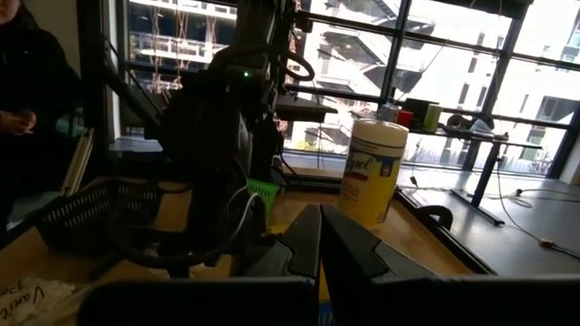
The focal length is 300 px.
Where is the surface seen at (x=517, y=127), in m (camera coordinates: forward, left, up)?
(3.475, -2.738, 0.432)

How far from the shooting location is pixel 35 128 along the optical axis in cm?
124.5

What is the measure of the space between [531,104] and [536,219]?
150.4cm

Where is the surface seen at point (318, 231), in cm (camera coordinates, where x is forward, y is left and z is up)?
(8.0, -0.8, -1.9)

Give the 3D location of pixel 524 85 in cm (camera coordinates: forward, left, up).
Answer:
(338.0, -273.9, 91.1)

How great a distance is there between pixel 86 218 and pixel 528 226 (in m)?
3.26

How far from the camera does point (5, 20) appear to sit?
109.4 cm

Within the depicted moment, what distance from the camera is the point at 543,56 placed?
3291mm

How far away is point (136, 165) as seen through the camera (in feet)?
2.25

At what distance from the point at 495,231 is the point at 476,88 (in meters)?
1.88

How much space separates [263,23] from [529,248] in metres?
2.79

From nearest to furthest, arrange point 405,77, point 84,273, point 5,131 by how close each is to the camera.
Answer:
point 84,273
point 5,131
point 405,77

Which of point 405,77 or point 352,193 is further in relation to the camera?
point 405,77

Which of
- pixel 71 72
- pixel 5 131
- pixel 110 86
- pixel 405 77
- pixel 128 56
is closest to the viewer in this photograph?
pixel 110 86

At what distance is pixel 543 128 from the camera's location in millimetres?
3459

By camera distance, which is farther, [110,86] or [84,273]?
[110,86]

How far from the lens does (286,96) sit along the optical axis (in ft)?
4.33

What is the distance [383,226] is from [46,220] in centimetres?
57.2

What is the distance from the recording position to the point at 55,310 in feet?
0.98

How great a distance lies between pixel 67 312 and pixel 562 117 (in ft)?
15.52

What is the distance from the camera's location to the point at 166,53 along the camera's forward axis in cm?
309.3

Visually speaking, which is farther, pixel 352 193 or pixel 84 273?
pixel 352 193

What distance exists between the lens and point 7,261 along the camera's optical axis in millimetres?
384
